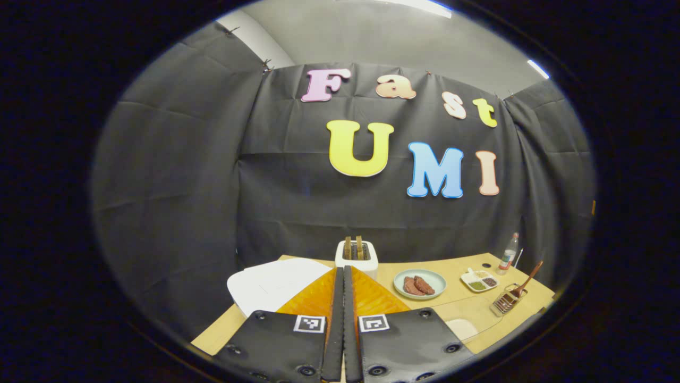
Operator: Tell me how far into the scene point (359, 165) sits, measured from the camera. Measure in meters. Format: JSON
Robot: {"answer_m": 0.842}
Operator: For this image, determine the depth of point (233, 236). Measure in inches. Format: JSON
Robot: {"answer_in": 33.9}
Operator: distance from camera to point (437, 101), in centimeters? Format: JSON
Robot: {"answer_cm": 81.5}
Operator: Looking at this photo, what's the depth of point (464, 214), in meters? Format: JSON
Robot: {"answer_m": 0.793}
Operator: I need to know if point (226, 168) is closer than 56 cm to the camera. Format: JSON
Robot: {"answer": false}
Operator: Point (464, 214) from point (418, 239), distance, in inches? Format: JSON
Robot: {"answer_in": 13.2}
